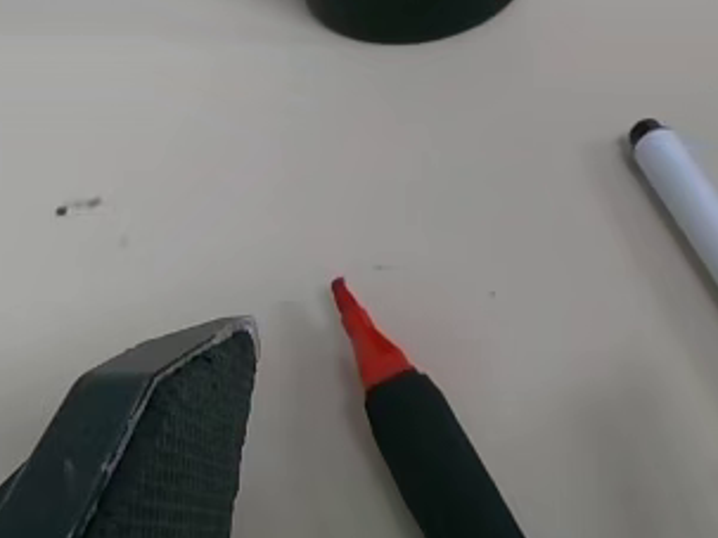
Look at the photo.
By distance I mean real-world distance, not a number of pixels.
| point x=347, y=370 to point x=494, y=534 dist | 4.3 cm. |
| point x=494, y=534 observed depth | 13.6 cm. |
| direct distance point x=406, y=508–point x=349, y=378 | 2.7 cm. |
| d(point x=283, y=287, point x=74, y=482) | 11.4 cm. |
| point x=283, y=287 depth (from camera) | 18.0 cm. |
